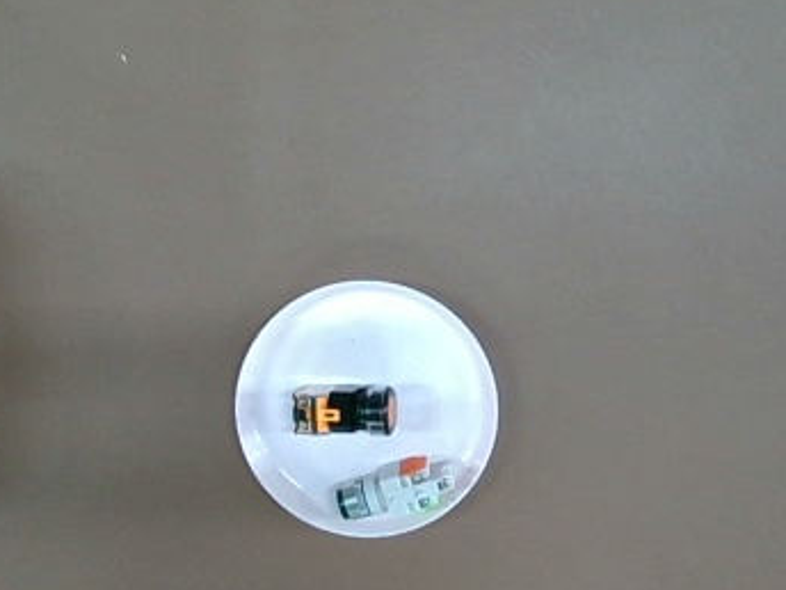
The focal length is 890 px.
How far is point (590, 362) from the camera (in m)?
0.631
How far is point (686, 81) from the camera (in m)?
0.595
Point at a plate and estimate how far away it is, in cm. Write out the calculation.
Pixel: (362, 330)
Endpoints: (236, 409), (496, 409)
Span in the image = 496 - 236 = 260 px
Real span: about 18.4 cm
Depth = focal length * real span / span in the image = 890 * 18.4 / 260 = 63.0 cm
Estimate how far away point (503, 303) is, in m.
0.625
